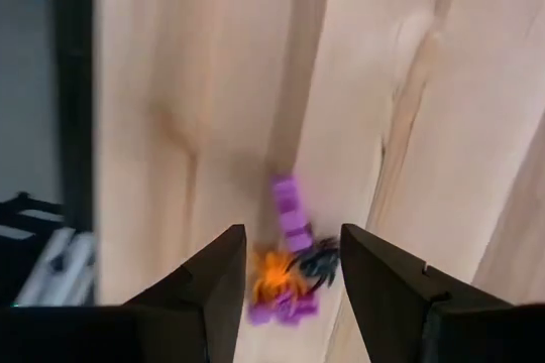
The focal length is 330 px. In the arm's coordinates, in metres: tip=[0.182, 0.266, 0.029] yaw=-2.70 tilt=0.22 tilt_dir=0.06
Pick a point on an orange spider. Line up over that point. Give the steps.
Orange spider: pixel (279, 280)
Where the gripper would land: (307, 202)
Gap right in the image: about -0.011 m
Gap up in the image: about -0.035 m
Image right, in the arm's axes = (cos(yaw), sin(yaw)) = (cos(-2.70), sin(-2.70)) = (-0.904, -0.427)
Image up, in the arm's axes = (-sin(yaw), cos(yaw)) = (0.427, -0.904)
Move = gap right * image right + gap up * image up = -0.011 * (-0.904, -0.427) + (-0.035) * (0.427, -0.904) = (-0.005, 0.036) m
Goal = tip + move = (0.182, 0.266) + (-0.005, 0.036) = (0.177, 0.302) m
Distance to move = sqrt((-0.005)^2 + 0.036^2) = 0.036 m
Lined up before moving (within 0.02 m)? 0.036 >= 0.02, so no
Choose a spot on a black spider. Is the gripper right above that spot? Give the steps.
Black spider: pixel (317, 260)
Where the gripper would land: (307, 202)
Gap right in the image: about 0.005 m
Gap up in the image: about -0.026 m
Image right, in the arm's axes = (cos(yaw), sin(yaw)) = (cos(-2.70), sin(-2.70)) = (-0.904, -0.427)
Image up, in the arm's axes = (-sin(yaw), cos(yaw)) = (0.427, -0.904)
Move = gap right * image right + gap up * image up = 0.005 * (-0.904, -0.427) + (-0.026) * (0.427, -0.904) = (-0.016, 0.021) m
Goal = tip + move = (0.182, 0.266) + (-0.016, 0.021) = (0.166, 0.287) m
Distance to move = sqrt((-0.016)^2 + 0.021^2) = 0.026 m
Lined up (within 0.02 m)? 0.026 >= 0.02, so no
